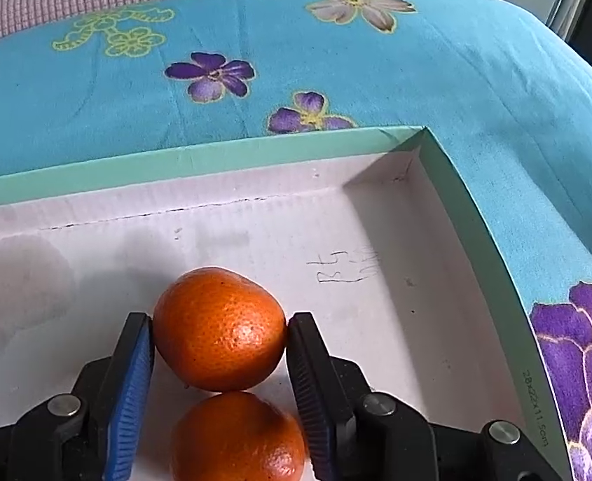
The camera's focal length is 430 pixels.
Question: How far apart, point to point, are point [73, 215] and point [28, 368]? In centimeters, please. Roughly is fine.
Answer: Roughly 6 centimetres

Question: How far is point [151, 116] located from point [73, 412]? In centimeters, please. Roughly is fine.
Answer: Roughly 16 centimetres

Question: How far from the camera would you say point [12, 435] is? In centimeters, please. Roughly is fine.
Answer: Roughly 6 centimetres

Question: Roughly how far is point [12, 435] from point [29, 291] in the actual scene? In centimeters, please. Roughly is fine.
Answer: Roughly 9 centimetres

